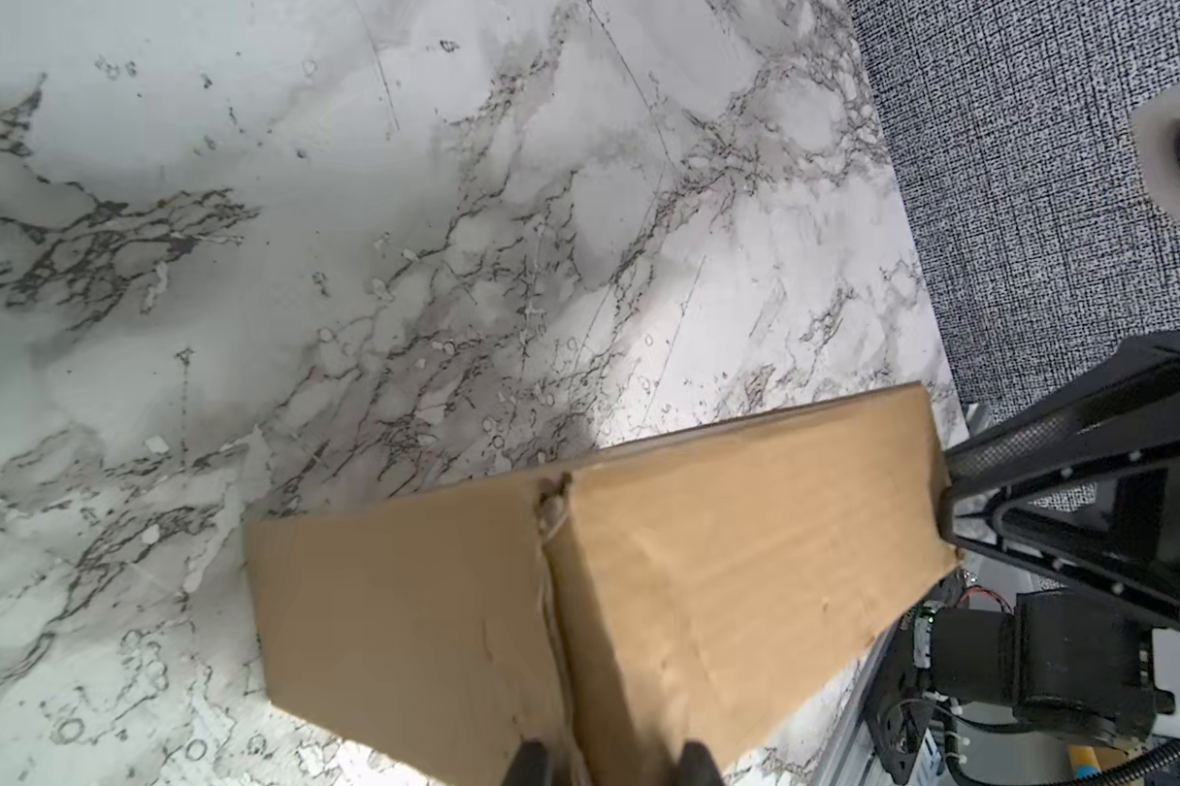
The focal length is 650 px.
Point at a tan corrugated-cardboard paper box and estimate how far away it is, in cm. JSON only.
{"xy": [622, 602], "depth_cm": 8.8}
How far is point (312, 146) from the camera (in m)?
0.219
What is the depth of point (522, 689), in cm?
9.4
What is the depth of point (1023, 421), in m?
0.175
